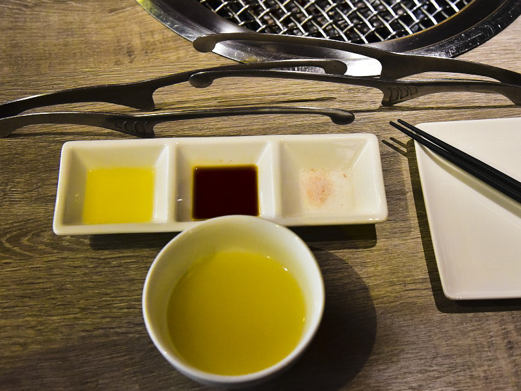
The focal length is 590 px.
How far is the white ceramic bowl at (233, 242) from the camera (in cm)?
33.8
